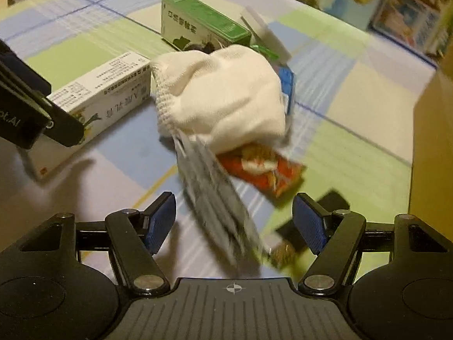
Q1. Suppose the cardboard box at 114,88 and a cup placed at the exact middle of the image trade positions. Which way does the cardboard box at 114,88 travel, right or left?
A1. right

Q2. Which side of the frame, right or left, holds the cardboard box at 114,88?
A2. left

